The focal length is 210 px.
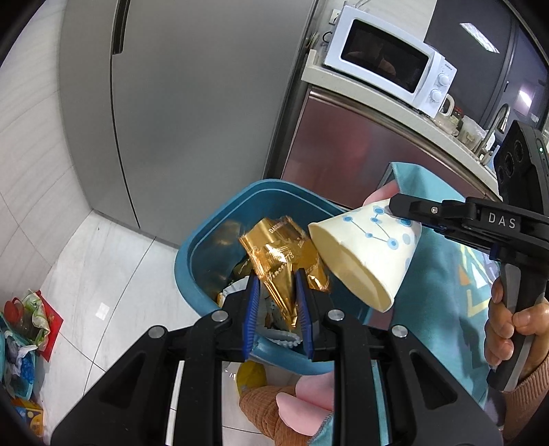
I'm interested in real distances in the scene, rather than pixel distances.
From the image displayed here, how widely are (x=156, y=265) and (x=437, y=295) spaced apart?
3.090ft

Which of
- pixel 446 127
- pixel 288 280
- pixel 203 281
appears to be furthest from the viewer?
pixel 446 127

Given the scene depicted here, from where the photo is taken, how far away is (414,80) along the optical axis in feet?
1.540

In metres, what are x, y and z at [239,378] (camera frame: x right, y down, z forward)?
(-0.126, 0.529, 0.568)

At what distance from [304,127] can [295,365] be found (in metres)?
0.516

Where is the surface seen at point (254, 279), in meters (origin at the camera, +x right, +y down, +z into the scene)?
(-0.012, 0.030, 0.108)

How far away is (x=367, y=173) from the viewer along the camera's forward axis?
55.5 cm

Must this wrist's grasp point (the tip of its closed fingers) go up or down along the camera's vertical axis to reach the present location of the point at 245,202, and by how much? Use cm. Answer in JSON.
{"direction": "up", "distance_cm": 5.9}

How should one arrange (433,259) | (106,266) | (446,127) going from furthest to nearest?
(106,266) > (446,127) > (433,259)

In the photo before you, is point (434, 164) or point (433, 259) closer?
point (433, 259)

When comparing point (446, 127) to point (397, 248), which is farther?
point (446, 127)

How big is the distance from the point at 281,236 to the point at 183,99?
463 millimetres

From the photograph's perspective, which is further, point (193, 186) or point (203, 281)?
point (193, 186)

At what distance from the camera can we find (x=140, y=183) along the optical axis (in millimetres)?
618

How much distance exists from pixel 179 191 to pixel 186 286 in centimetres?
53.5

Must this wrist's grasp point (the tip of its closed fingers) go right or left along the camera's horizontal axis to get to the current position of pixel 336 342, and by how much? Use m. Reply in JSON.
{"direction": "right", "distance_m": 0.022}

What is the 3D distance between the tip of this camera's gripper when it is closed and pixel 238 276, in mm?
214

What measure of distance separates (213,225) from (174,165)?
1.418 feet

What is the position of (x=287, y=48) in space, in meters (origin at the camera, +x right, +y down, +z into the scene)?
(0.019, -0.330, 0.304)

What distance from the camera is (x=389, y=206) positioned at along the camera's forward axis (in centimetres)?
14.7

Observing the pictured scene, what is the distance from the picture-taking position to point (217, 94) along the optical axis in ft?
1.284

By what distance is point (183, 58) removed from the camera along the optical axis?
0.330m

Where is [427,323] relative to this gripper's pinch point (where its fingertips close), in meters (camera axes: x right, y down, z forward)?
(0.127, 0.051, 0.000)

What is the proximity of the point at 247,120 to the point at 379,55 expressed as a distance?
497 mm

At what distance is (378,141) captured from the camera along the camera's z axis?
18.93 inches

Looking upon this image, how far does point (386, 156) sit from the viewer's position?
502 millimetres

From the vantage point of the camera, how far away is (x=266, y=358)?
5.27 inches
